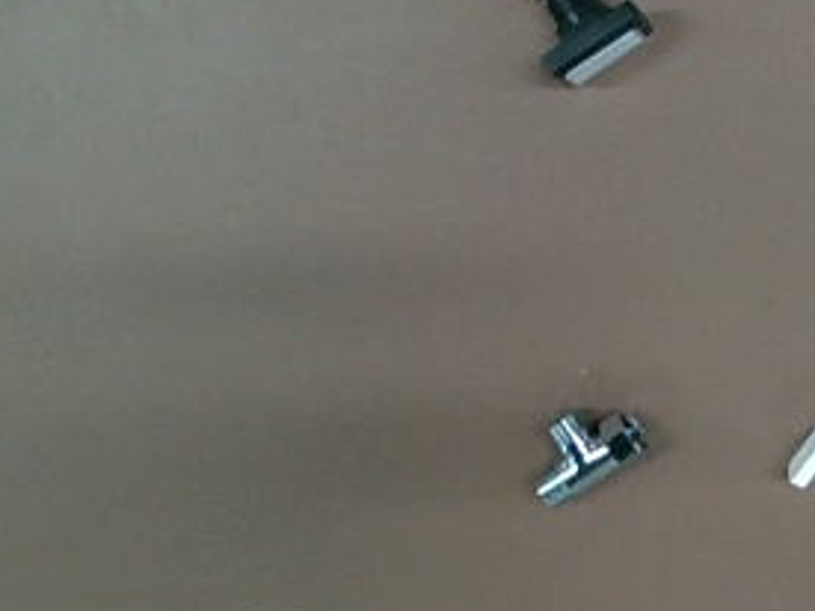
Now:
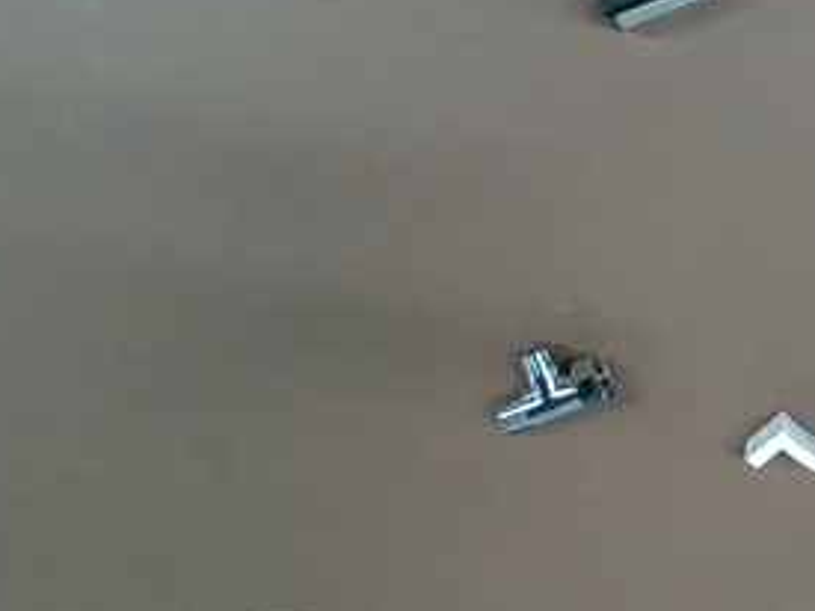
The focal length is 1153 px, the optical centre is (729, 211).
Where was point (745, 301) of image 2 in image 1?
[756, 325]
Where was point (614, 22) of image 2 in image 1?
[565, 81]
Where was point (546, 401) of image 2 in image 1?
[582, 467]
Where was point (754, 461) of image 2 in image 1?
[799, 481]
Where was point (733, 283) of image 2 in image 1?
[740, 310]
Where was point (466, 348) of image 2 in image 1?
[494, 431]
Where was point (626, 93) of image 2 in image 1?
[594, 147]
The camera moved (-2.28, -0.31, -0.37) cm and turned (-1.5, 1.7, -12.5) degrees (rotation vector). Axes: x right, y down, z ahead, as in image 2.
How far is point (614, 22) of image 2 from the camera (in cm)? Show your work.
Same point in image 1: (565, 81)
Lens distortion: small
With the camera's turn undone = (565, 81) rotated by (1.5, -1.7, 12.5) degrees = (565, 13)
Shift in x = 565 - 614 = -49 px
Pixels from centre = 565 - 729 = -164 px
Depth = (focal length * move right - pixels from centre * move ahead) / shift = (1153 * (-2.28) - (-164) * (-0.37)) / (-49) = (-2628.84 - 60.68) / (-49) = -2689.52 / (-49) = 54.9 cm
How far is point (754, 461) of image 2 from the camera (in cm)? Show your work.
Same point in image 1: (799, 481)
Lens distortion: small
With the camera's turn undone = (799, 481) rotated by (1.5, -1.7, 12.5) degrees = (708, 454)
Shift in x = 708 - 754 = -46 px
Pixels from centre = 708 - 729 = -21 px
Depth = (focal length * move right - pixels from centre * move ahead) / shift = (1153 * (-2.28) - (-21) * (-0.37)) / (-46) = (-2628.84 - 7.77) / (-46) = -2636.61 / (-46) = 57.3 cm
